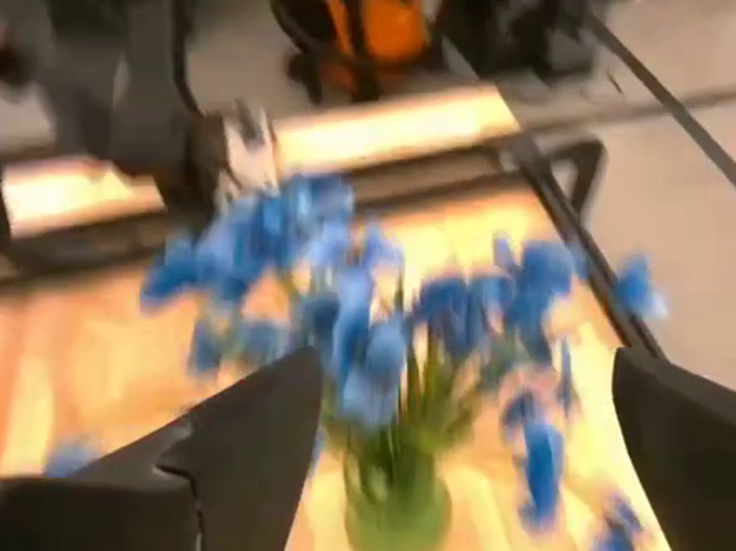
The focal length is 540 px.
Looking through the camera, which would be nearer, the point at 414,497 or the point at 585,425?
the point at 414,497

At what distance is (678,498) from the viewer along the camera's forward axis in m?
0.079

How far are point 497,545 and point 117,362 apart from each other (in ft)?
1.216

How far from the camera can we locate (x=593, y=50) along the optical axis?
2010mm

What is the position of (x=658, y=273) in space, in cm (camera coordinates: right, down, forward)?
(85.0, -0.7, 148.8)

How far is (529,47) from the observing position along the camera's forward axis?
2.023m

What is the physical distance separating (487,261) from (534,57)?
181.5 centimetres

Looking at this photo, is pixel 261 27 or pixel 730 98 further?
pixel 261 27

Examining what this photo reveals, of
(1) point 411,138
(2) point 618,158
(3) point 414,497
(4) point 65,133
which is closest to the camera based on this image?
(4) point 65,133

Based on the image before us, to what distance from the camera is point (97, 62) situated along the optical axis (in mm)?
232

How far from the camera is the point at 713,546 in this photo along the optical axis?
0.233 feet

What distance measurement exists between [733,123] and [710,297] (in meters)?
0.858

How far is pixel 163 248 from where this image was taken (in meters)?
0.572

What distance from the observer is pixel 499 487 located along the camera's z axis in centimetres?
40.5

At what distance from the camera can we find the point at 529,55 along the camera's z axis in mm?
2053

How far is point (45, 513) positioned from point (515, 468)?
16.47 inches

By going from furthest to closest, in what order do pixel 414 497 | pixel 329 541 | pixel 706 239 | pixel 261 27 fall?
pixel 261 27 → pixel 706 239 → pixel 329 541 → pixel 414 497

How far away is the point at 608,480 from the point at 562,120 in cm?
180.1

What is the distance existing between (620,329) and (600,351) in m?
0.031

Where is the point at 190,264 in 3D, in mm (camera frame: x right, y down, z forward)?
(-63, -4, 200)

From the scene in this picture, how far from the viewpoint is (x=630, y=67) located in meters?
2.115

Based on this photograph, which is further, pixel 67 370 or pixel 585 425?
pixel 67 370

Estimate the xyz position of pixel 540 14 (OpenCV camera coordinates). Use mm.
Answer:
(640, -969, 1923)
